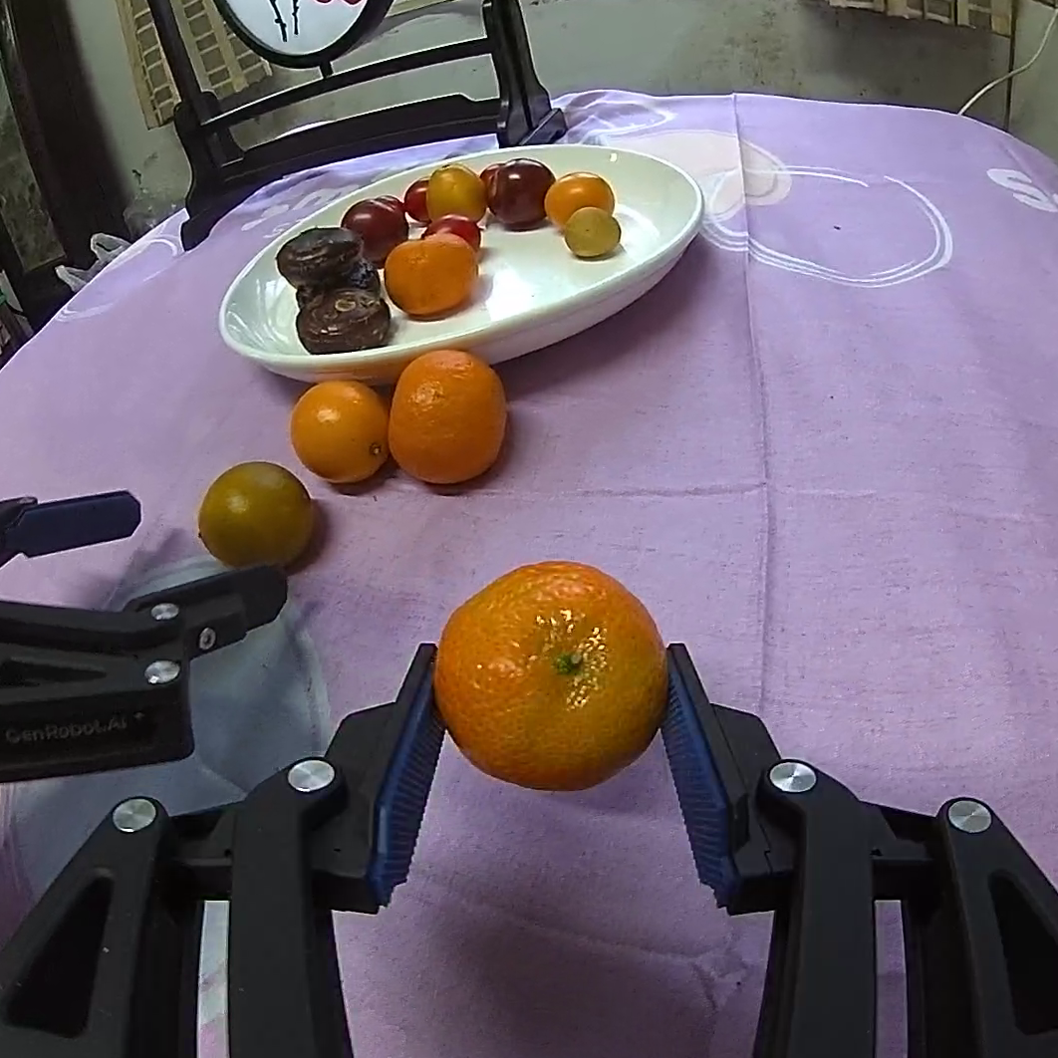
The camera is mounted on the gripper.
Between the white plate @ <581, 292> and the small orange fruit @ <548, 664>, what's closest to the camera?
the small orange fruit
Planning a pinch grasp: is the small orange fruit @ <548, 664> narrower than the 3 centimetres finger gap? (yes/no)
no
